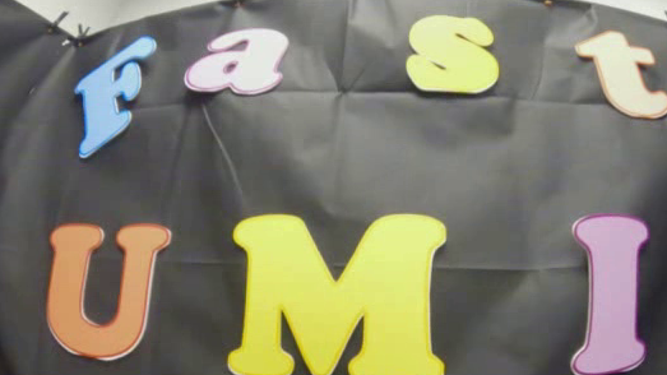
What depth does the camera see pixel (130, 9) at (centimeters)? ~138.6 centimeters
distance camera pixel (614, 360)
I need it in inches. ~19.0 inches
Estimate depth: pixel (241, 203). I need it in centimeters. ~71.6 centimeters
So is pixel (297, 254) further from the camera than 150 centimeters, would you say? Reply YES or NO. NO
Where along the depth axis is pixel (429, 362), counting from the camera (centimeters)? ~54.5 centimeters
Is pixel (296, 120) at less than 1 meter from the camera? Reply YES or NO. YES
